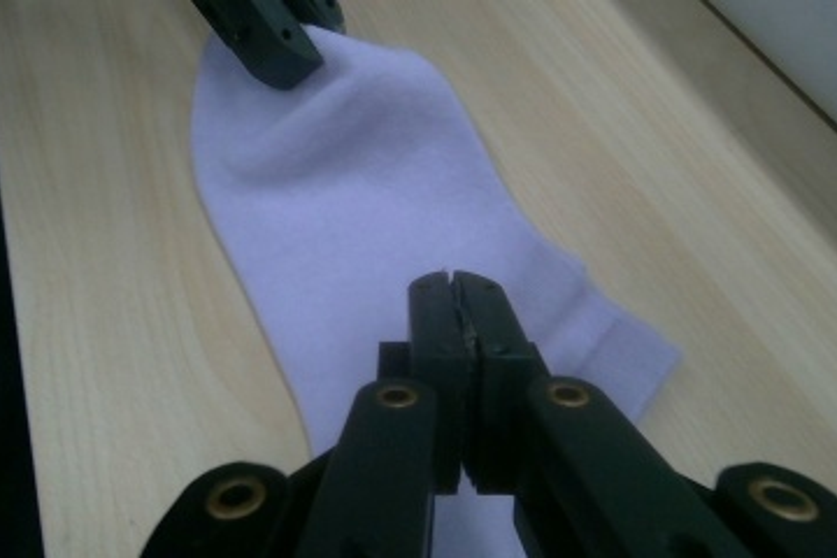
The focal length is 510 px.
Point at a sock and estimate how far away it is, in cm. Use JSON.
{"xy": [366, 184], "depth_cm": 16.3}
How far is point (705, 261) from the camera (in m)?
0.150
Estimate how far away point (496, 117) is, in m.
0.177
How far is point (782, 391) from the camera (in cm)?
13.4
